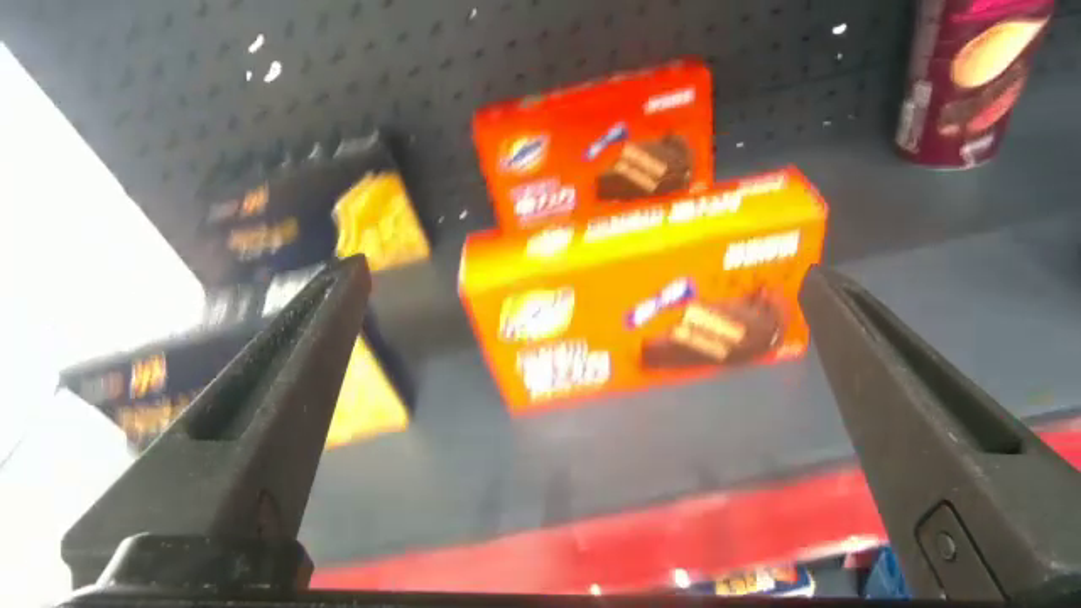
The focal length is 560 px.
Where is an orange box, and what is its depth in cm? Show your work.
Pixel: (635, 298)
Edge pixels: (474, 329), (820, 256)
Span in pixels = sqrt((820 - 474)**2 + (329 - 256)**2) = 354 px
Physical span ~ 17.1 cm
Depth = focal length * physical span / span in pixels = 560 * 17.1 / 354 = 27.1 cm
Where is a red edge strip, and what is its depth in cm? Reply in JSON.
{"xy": [706, 534], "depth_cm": 26.5}
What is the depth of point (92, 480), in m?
0.336
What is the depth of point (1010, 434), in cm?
7.9
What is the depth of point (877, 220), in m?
0.391
